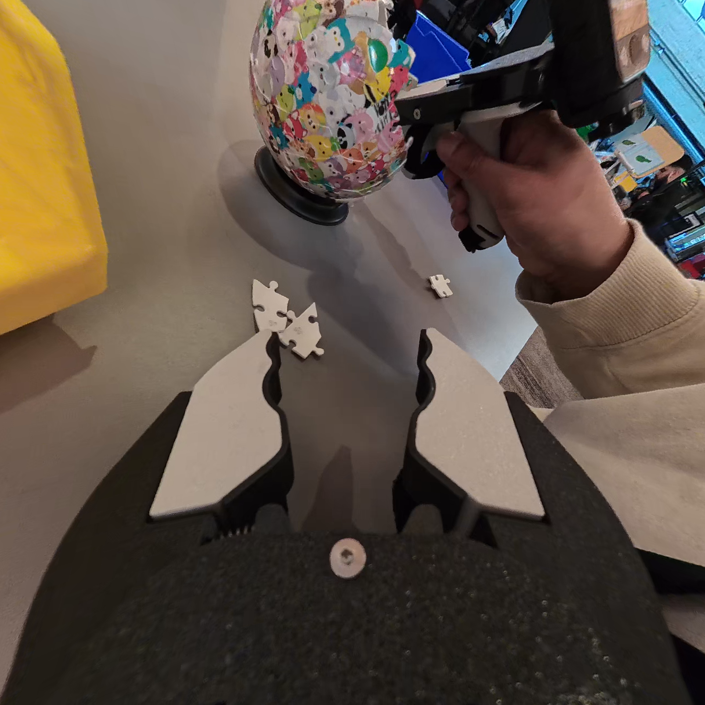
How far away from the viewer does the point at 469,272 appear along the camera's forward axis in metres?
0.389

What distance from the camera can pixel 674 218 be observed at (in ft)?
10.594

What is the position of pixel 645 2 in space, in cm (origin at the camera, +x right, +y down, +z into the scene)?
(13.6, -16.3, 13.8)

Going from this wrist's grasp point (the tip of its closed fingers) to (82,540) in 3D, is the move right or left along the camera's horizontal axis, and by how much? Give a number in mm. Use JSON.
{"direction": "left", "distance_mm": 49}

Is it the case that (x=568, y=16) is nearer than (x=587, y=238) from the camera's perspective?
Yes

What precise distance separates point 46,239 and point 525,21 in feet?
7.969

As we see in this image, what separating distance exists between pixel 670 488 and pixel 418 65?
1.826 feet

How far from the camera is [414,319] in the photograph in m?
0.277

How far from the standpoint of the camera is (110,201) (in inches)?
6.48

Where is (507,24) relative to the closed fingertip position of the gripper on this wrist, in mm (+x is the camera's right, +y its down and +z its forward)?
(1724, -3637, 3149)

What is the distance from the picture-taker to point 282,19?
0.523 feet

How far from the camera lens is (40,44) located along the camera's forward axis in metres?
0.067

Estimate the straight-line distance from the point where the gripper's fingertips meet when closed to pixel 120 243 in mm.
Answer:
133

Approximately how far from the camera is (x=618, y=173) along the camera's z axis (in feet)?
7.048

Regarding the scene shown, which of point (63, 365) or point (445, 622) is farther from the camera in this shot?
point (63, 365)

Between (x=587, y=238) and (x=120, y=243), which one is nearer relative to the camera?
(x=120, y=243)

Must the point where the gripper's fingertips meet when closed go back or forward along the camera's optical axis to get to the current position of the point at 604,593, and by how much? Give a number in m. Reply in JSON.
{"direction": "back", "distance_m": 0.095}

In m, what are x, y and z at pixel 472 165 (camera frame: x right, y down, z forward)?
(0.083, -0.129, 0.204)

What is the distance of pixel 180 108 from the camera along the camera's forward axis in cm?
22.4

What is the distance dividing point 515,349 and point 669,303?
0.194 m

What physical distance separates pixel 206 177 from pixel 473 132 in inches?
7.42

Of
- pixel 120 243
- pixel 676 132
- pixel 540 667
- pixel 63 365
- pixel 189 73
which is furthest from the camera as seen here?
pixel 676 132

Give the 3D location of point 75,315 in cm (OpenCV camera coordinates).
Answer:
(-12.6, -1.7, 13.4)

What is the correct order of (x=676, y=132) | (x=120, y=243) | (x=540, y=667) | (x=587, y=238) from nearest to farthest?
1. (x=540, y=667)
2. (x=120, y=243)
3. (x=587, y=238)
4. (x=676, y=132)

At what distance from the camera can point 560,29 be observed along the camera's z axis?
0.476 ft

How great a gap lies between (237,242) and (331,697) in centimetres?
21.6

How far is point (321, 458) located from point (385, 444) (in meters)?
0.050
